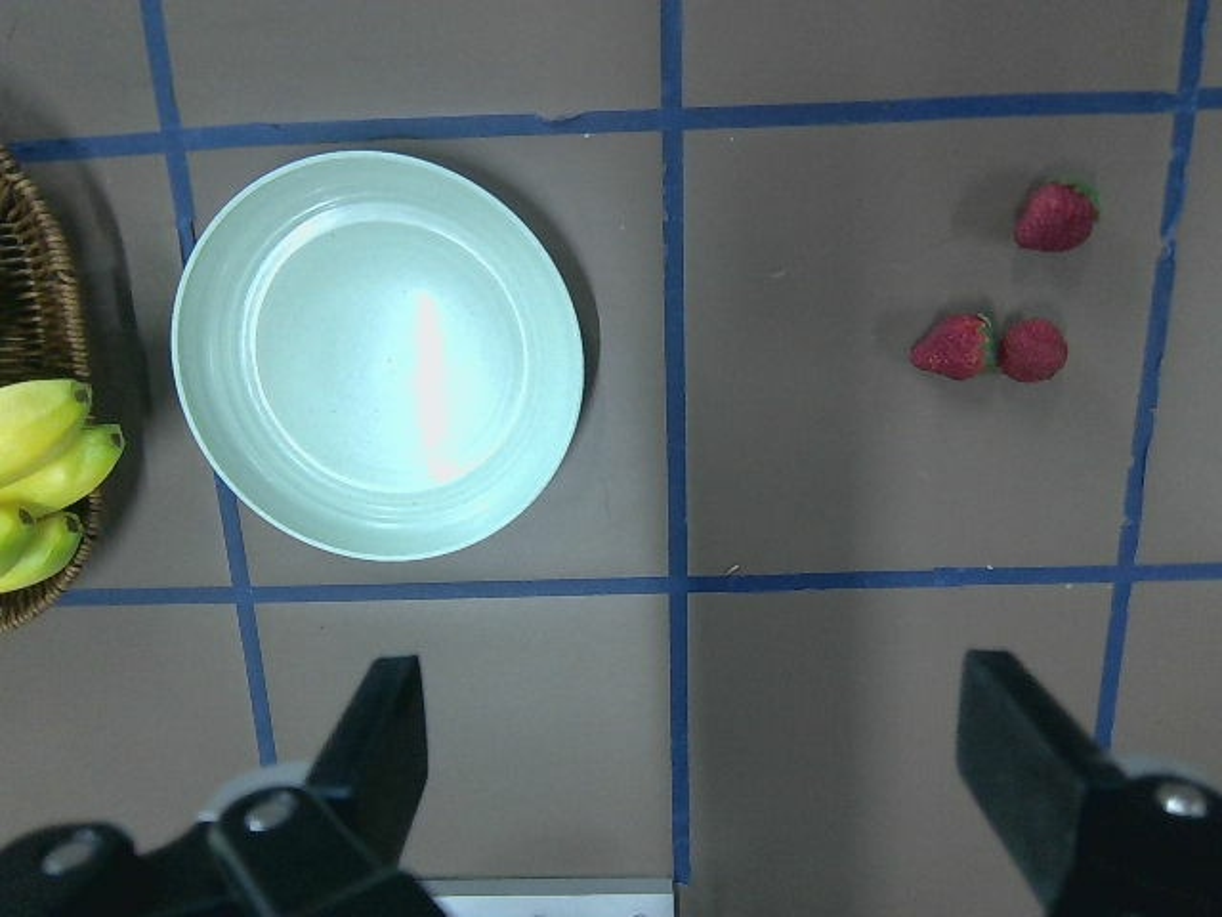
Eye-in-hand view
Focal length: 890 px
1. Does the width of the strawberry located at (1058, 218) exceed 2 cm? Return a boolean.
true
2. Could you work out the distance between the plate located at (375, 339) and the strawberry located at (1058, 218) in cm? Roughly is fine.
33 cm
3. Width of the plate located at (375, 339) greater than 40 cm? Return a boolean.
false
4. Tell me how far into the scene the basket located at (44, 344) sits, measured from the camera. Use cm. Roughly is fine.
44 cm
